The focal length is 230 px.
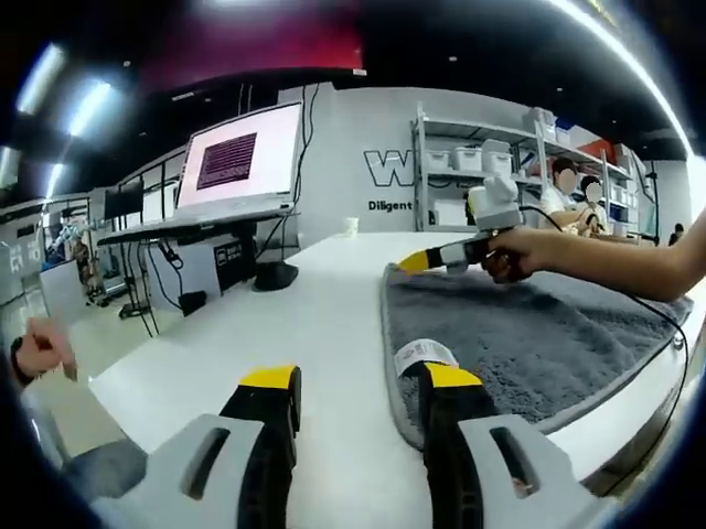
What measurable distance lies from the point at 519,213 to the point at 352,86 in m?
3.65

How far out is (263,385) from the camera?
83 millimetres

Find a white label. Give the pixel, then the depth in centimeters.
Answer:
(424, 355), 14.6 centimeters

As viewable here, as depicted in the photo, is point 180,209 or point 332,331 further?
point 180,209

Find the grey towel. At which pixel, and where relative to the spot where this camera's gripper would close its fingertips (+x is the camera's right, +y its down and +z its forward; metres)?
(530,332), offset (0.169, 0.015, 0.048)

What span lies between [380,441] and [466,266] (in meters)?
0.24

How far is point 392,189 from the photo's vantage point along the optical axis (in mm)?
3124

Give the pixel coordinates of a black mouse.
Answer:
[276, 276]

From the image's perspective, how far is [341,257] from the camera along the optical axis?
0.59m

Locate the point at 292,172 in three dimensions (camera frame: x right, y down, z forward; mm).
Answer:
(-121, -172, 404)

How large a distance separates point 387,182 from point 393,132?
760 mm

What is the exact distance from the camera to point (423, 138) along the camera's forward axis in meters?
2.22

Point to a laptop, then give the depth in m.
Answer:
(237, 165), 0.423 m

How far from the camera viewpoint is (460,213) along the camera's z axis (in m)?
2.60

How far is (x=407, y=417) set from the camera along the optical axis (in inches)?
4.33

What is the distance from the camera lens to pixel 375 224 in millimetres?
3223

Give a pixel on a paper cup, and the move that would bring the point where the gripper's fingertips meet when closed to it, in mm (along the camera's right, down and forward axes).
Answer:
[350, 226], offset (-27, -214, 886)

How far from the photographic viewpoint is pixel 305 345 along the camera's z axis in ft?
0.66

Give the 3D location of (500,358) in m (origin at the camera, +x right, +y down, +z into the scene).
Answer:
(0.112, 0.074, 0.146)

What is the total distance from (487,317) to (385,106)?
3539mm

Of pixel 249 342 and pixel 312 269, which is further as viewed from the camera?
pixel 312 269

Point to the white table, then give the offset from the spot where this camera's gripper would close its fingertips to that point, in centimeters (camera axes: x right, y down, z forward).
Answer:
[319, 320], offset (-3.9, 1.2, 12.7)

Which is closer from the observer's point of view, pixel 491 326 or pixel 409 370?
pixel 409 370
